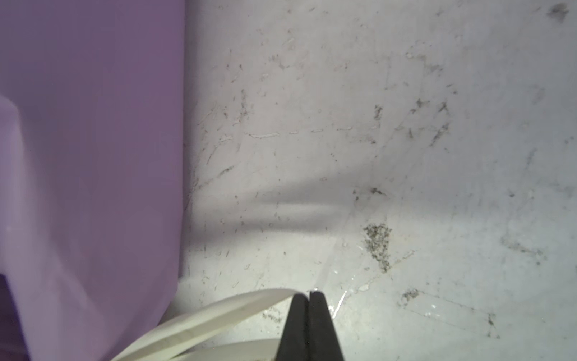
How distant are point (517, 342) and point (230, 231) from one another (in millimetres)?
176

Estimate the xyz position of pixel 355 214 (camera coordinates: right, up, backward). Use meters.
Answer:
(0.041, -0.019, -0.145)

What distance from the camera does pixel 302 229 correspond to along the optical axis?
0.508 feet

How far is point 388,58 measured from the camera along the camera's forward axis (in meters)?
0.131

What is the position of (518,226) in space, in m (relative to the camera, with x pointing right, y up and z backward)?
(0.122, -0.023, -0.121)

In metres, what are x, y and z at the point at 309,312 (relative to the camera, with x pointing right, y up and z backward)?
(0.007, -0.041, -0.083)

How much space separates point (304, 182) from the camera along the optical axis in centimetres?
15.2

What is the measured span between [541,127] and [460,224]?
61mm

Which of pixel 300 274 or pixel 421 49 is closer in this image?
pixel 421 49

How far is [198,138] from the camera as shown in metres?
0.170

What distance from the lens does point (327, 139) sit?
145mm

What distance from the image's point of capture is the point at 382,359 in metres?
0.148

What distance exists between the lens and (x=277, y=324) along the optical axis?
16.6cm

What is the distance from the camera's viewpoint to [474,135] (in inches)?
4.81

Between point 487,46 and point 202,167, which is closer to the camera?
point 487,46

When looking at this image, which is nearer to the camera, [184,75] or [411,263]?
[411,263]

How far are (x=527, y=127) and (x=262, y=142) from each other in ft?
0.479

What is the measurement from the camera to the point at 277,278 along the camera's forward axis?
163mm

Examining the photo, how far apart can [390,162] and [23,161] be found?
15.4 centimetres

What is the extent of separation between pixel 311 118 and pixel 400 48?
2.42 inches

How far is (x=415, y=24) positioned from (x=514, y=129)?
2.90 inches
